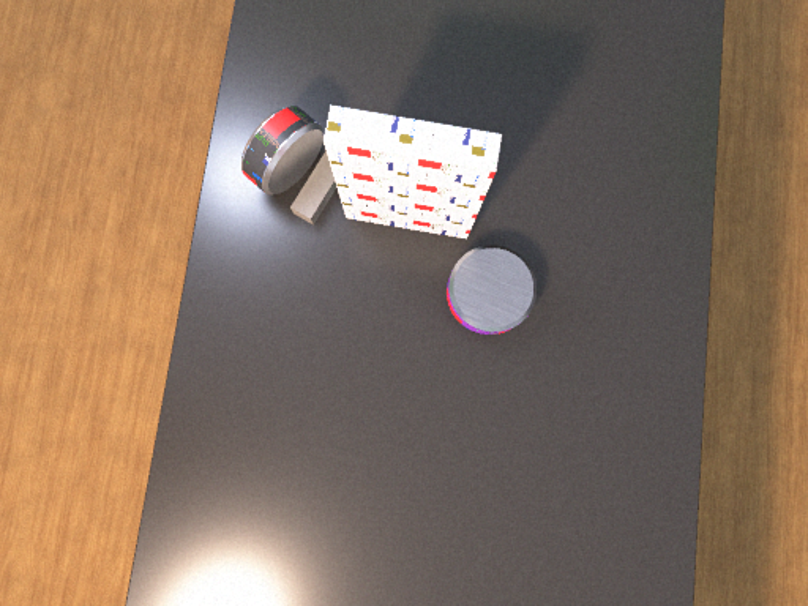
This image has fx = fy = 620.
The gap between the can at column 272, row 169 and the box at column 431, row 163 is 0.049 m.
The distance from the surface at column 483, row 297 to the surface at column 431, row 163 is 0.179 m.
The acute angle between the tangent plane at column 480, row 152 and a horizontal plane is 0°.
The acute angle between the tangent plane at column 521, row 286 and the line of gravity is 90°.
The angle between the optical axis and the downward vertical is 9°.
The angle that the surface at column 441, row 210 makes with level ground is 90°.
